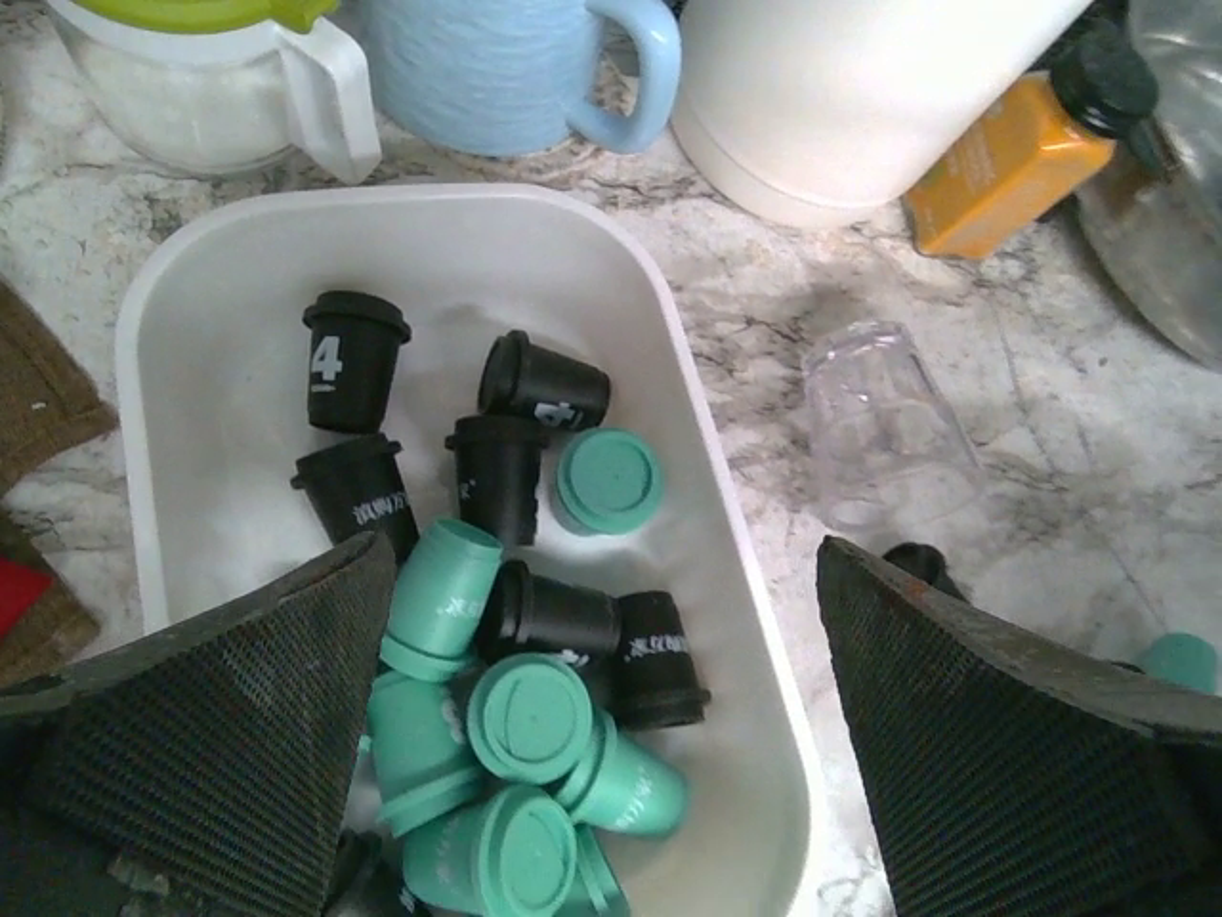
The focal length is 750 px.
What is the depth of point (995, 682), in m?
0.082
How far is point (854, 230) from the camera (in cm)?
37.6
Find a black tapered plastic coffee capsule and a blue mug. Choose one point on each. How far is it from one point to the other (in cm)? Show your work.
Black tapered plastic coffee capsule: at (537, 383), depth ≈ 26.0 cm
Blue mug: at (485, 77), depth ≈ 27.5 cm
Offset across the image ≈ 11.7 cm
Depth offset = 27.5 − 26.0 = 1.5 cm
Total distance = √(offset across the image² + depth offset²) = √(11.7² + 1.5²) = 11.8 cm
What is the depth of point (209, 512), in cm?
23.1
